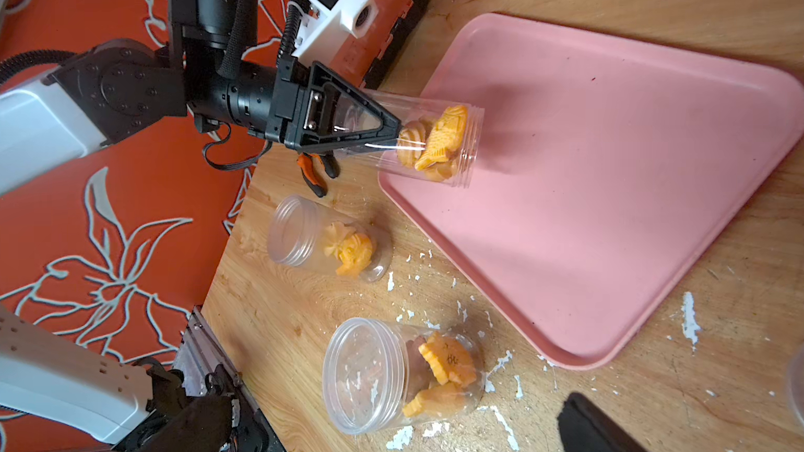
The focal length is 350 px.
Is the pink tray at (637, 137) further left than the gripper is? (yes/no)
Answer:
no
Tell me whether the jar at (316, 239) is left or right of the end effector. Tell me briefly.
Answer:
Left, that's it.
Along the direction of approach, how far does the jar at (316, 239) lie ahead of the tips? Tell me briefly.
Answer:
0.223m ahead.
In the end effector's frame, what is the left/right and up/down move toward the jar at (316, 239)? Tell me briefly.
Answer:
The gripper should go 0.073m left and 0.081m down.
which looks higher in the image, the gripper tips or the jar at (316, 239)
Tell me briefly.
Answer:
The jar at (316, 239) is higher in the image.
